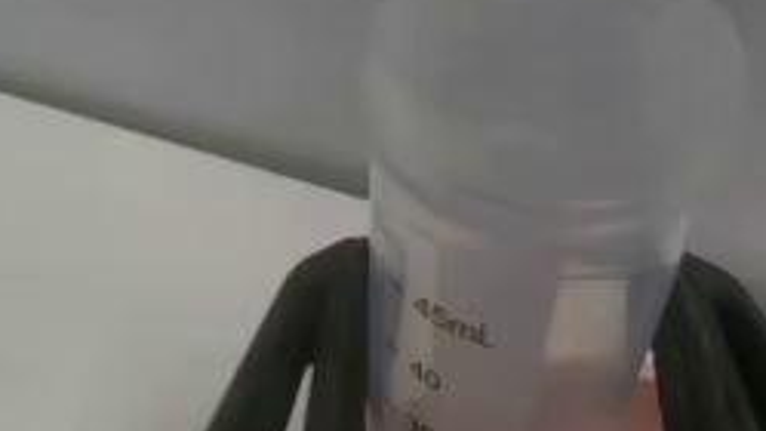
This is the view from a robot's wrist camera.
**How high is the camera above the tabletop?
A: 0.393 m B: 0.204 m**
B

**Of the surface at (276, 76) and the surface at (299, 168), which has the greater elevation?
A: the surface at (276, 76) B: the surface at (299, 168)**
A

